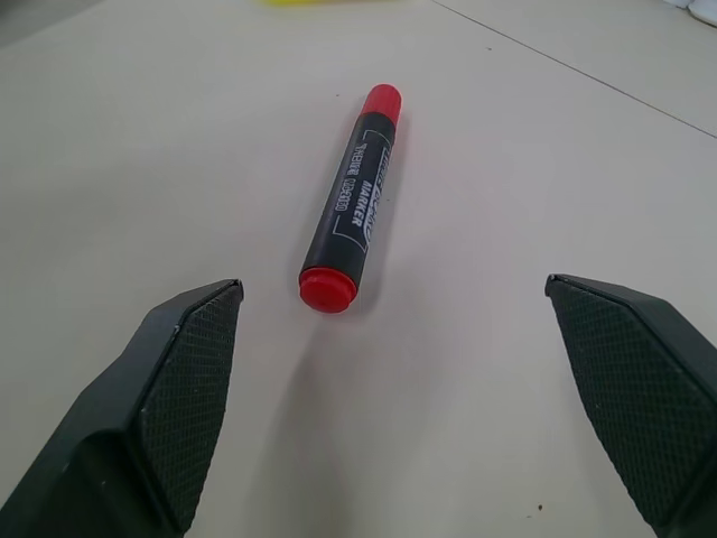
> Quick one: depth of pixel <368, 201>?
15.2 cm
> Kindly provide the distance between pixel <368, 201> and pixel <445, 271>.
3.9 cm
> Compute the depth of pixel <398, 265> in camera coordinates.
16.1 cm
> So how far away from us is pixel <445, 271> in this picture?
16.3 cm
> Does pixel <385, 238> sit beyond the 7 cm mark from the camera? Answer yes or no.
yes
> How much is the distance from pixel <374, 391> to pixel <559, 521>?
5.8 cm
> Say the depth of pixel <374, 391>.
13.0 cm
